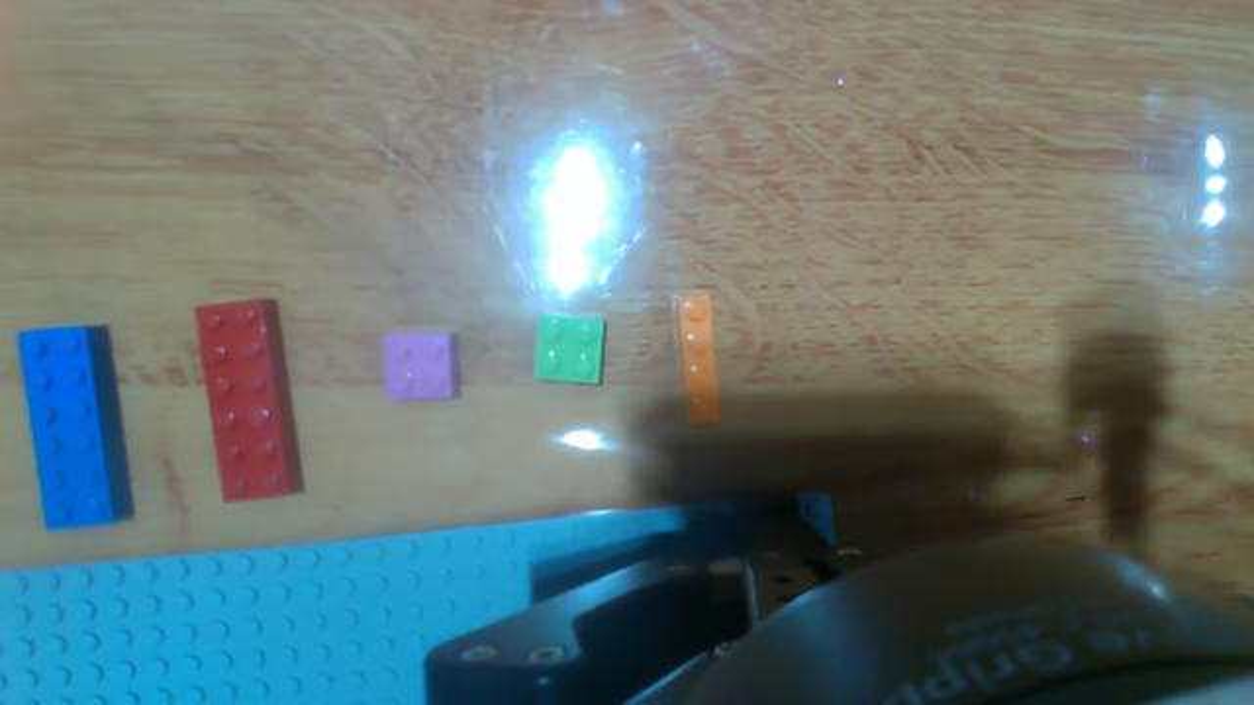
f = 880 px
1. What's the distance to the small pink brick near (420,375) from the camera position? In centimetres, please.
Roughly 21.6 cm from the viewpoint.
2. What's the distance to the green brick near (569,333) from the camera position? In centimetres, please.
Roughly 21.8 cm from the viewpoint.
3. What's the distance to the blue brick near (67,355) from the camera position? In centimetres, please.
Roughly 21.2 cm from the viewpoint.
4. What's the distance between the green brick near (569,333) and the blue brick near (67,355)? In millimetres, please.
About 119 mm.
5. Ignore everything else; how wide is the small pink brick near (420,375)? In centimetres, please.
Approximately 1.7 cm.
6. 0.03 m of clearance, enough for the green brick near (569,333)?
yep
